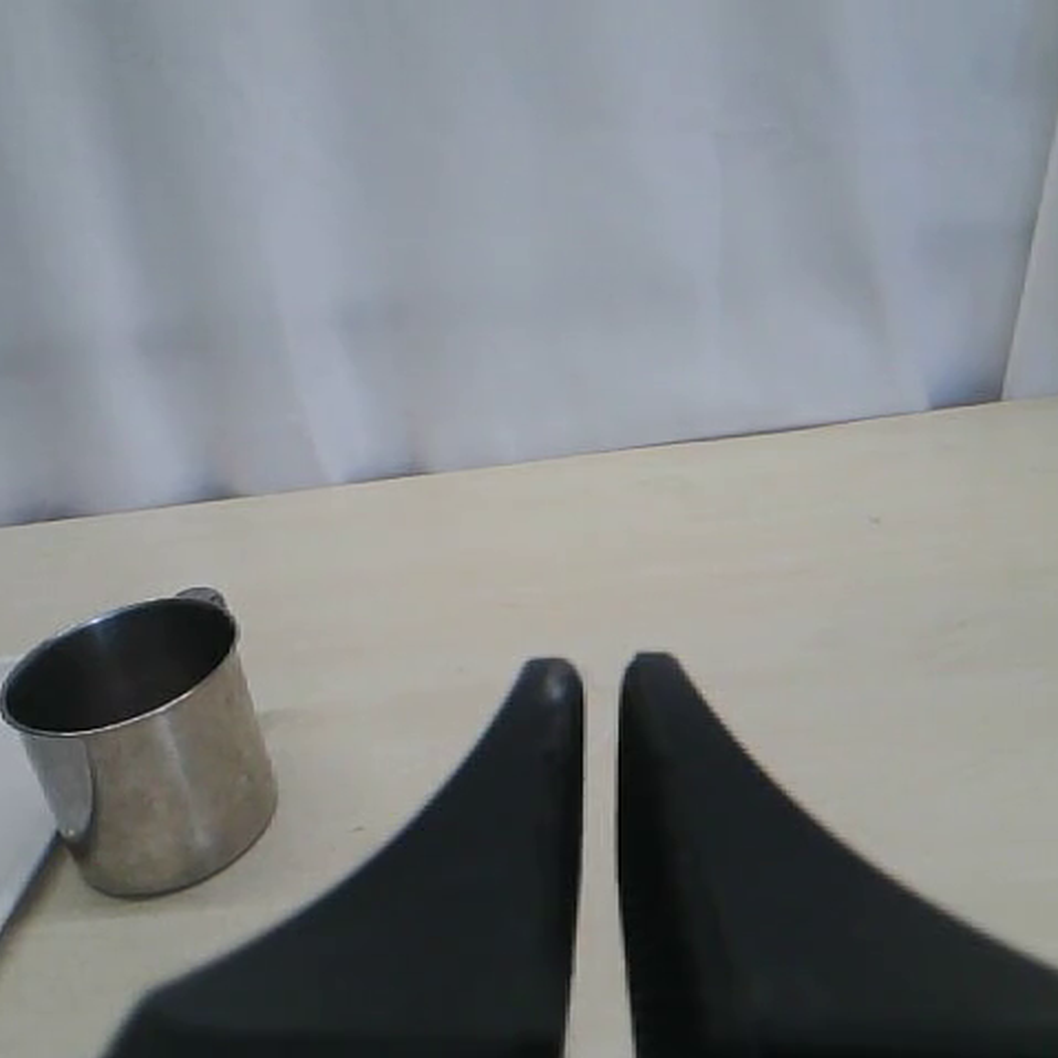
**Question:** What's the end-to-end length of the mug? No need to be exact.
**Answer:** About 11 centimetres.

